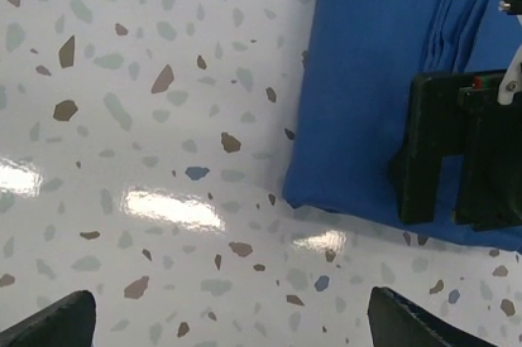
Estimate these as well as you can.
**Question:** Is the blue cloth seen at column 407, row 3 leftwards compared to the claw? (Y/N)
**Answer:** N

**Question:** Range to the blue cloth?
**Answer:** Close to 39.6 cm.

